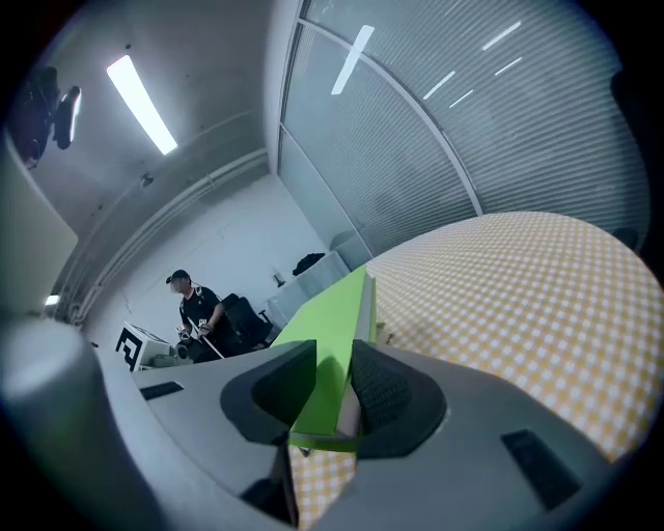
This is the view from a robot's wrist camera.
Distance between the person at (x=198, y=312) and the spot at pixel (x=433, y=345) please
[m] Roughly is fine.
1.9
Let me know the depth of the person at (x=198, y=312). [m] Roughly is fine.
1.3
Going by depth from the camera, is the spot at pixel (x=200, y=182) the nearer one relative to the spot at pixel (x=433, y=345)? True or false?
false
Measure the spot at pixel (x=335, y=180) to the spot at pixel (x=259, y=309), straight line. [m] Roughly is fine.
2.3
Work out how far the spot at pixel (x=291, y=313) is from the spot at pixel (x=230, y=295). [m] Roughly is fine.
1.1
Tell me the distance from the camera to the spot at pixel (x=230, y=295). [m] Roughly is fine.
2.2
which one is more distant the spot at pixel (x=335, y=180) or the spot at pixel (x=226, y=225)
spot at pixel (x=226, y=225)
